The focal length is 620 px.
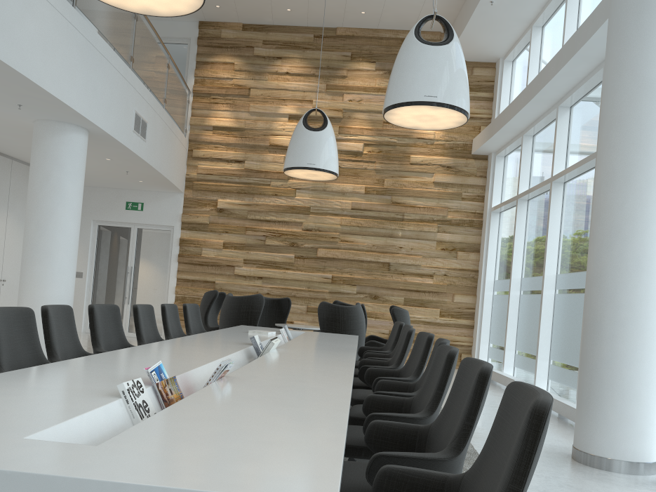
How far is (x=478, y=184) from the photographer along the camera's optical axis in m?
12.5

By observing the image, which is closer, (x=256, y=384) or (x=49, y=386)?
(x=49, y=386)

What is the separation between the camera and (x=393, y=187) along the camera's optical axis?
12.7m

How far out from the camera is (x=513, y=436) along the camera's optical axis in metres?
1.73

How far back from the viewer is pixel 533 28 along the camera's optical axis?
1085 centimetres

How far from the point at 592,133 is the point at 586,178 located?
1.88 ft

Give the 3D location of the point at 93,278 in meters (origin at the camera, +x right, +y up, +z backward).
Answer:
(-4.99, -0.71, -13.24)

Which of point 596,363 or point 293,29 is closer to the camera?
point 596,363

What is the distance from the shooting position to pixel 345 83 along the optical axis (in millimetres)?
12975

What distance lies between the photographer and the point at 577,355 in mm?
7800

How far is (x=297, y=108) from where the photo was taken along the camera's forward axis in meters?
13.0

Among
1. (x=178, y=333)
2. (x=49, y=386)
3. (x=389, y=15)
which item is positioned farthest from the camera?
(x=389, y=15)

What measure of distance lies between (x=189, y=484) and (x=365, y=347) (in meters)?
6.36

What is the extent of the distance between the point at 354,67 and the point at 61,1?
7028 millimetres

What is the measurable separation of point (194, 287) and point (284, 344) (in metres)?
7.88

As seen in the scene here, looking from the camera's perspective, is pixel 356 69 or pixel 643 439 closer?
pixel 643 439

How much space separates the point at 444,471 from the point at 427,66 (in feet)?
15.1

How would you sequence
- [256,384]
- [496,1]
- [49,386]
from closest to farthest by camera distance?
[49,386] < [256,384] < [496,1]

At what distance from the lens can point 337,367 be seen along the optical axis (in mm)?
3970

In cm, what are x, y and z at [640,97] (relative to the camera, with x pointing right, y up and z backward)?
(250, 119, -508)

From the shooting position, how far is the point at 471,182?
493 inches

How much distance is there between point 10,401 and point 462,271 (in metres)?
11.0

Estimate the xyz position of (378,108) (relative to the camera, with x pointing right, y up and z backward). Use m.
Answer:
(1.02, 2.77, -12.84)
